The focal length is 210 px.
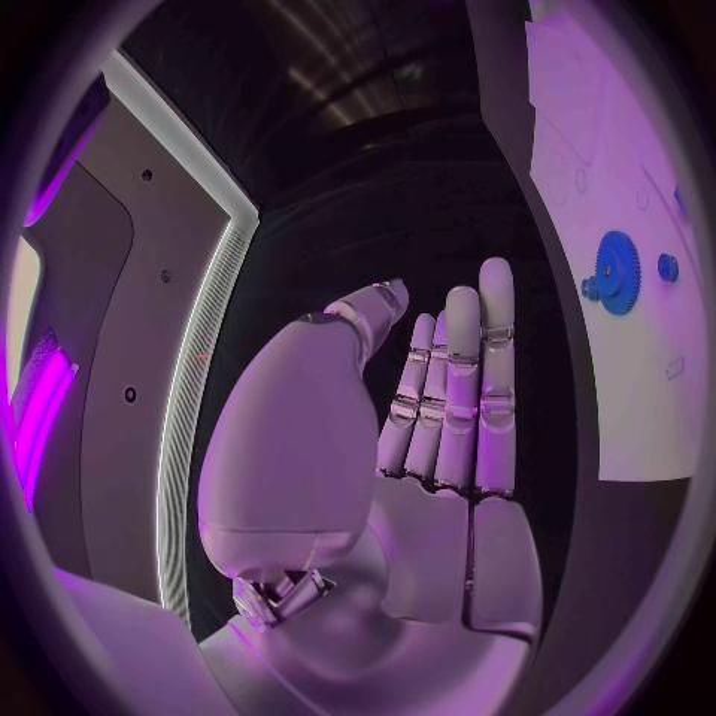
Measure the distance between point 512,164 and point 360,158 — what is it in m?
1.03

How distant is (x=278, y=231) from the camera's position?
48.15 inches

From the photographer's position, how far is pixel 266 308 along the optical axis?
1.05 m

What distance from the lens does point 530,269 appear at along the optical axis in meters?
0.49

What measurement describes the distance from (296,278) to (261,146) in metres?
1.07

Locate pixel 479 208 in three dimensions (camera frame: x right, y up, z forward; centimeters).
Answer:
(46.0, 46.8, 62.0)

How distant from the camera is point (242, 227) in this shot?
1466 mm

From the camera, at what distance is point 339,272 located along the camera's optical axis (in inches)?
33.53

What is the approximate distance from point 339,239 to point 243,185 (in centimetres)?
133.1

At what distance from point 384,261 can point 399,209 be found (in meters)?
0.23

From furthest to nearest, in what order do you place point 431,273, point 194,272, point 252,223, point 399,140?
point 252,223 > point 194,272 > point 399,140 > point 431,273

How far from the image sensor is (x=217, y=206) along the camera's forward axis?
1.31 metres

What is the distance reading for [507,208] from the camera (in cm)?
56.7

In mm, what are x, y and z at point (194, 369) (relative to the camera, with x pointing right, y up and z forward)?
(-1183, -58, 1157)

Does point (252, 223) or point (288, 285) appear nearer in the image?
point (288, 285)

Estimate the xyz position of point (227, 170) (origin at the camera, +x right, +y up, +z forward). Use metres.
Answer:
(-1.235, 1.399, 1.319)

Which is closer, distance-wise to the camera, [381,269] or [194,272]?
[381,269]

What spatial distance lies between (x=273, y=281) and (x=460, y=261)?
968 mm

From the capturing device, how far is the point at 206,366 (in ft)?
3.97

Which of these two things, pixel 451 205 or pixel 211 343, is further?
pixel 211 343

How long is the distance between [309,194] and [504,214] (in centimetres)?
116.1

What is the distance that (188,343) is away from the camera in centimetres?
114.5

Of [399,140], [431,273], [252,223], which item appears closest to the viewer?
[431,273]
